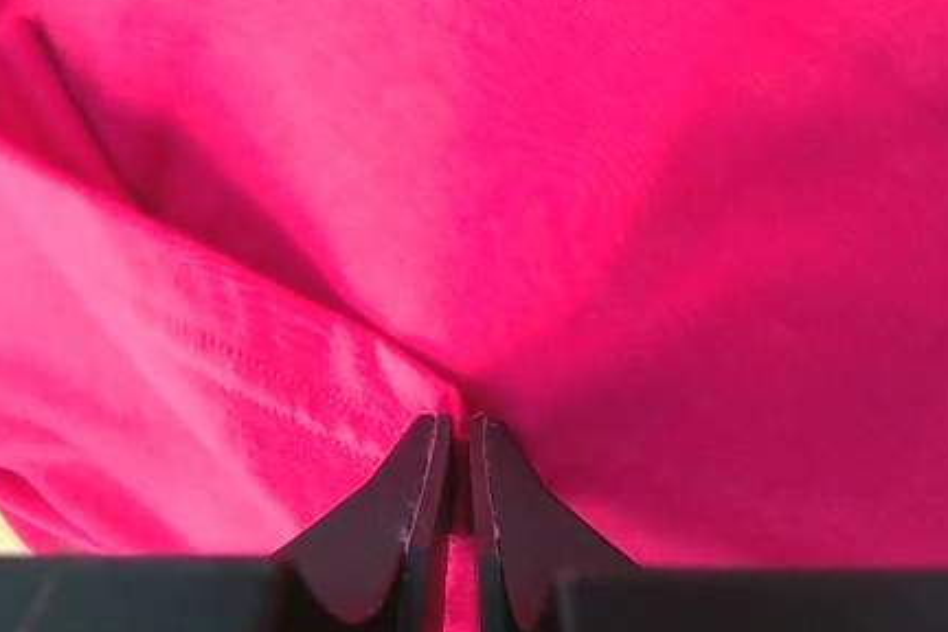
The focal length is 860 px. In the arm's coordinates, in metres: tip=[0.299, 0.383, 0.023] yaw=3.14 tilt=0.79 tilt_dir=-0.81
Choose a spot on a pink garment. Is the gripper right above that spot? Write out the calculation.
Pink garment: at (720, 150)
Where the gripper would land: (456, 438)
Error right in the image ≈ 0.041 m
Error up in the image ≈ 0.052 m
Image right, in the arm's axes = (cos(yaw), sin(yaw)) = (cos(3.14), sin(3.14)) = (-1.000, 0.002)
Image up, in the arm's axes = (-sin(yaw), cos(yaw)) = (-0.002, -1.000)
Move = error right × image right + error up × image up = 0.041 × (-1.000, 0.002) + 0.052 × (-0.002, -1.000) = (-0.041, -0.052) m
Target = tip + move = (0.299, 0.383) + (-0.041, -0.052) = (0.258, 0.331) m
Distance to move = √((-0.041)² + (-0.052)²) = 0.066 m
Lined up (within 0.02 m)? 0.066 ≥ 0.02, so no
